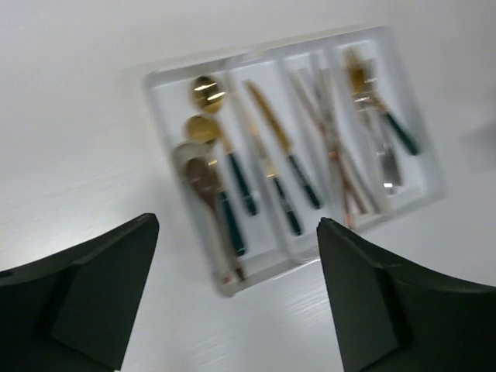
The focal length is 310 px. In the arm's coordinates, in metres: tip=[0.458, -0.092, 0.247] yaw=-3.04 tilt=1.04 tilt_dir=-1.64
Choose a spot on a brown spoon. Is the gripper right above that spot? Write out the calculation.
Brown spoon: pixel (198, 174)
Where the gripper would land: (191, 226)
Gap right in the picture: about 0.004 m
Gap up in the picture: about 0.058 m
Picture right, in the arm's axes = (cos(yaw), sin(yaw)) = (cos(-3.04), sin(-3.04)) = (-0.995, -0.101)
Picture up, in the arm's axes = (-sin(yaw), cos(yaw)) = (0.101, -0.995)
Move = gap right * picture right + gap up * picture up = 0.004 * (-0.995, -0.101) + 0.058 * (0.101, -0.995) = (0.002, -0.058) m
Goal = tip + move = (0.458, -0.092) + (0.002, -0.058) = (0.460, -0.150) m
Distance to move = sqrt(0.002^2 + (-0.058)^2) = 0.058 m
Lined up (within 0.02 m)? 0.058 >= 0.02, so no
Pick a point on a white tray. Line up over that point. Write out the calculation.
White tray: pixel (276, 251)
Where the gripper would land: (191, 226)
Gap right in the picture: about 0.109 m
Gap up in the picture: about -0.031 m
Picture right, in the arm's axes = (cos(yaw), sin(yaw)) = (cos(-3.04), sin(-3.04)) = (-0.995, -0.101)
Picture up, in the arm's axes = (-sin(yaw), cos(yaw)) = (0.101, -0.995)
Move = gap right * picture right + gap up * picture up = 0.109 * (-0.995, -0.101) + (-0.031) * (0.101, -0.995) = (-0.112, 0.020) m
Goal = tip + move = (0.458, -0.092) + (-0.112, 0.020) = (0.346, -0.072) m
Distance to move = sqrt((-0.112)^2 + 0.020^2) = 0.114 m
Lined up already (within 0.02 m)? 0.114 >= 0.02, so no
